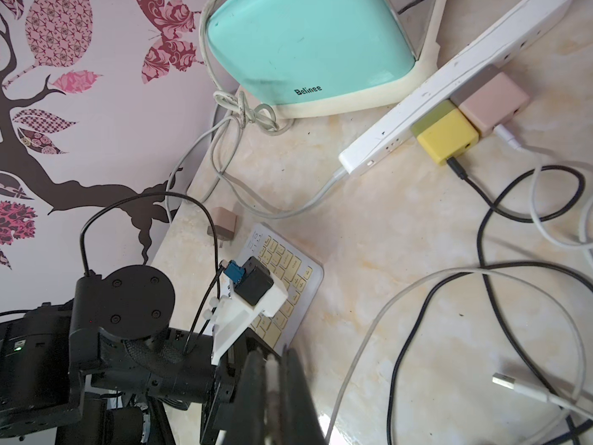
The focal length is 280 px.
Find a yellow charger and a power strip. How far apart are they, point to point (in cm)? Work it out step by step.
Yellow charger: at (446, 137), depth ≈ 27.2 cm
Power strip: at (454, 68), depth ≈ 27.2 cm
Offset in the image plane ≈ 6.3 cm
Depth offset = 27.2 − 27.2 = 0.0 cm
Distance = √(offset in the image plane² + depth offset²) = √(6.3² + 0.0²) = 6.3 cm
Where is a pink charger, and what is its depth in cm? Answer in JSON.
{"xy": [492, 99], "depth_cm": 25.4}
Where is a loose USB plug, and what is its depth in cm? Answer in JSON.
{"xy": [503, 379], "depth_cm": 21.2}
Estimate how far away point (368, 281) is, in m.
0.306
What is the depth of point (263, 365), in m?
0.085
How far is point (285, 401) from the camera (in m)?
0.071
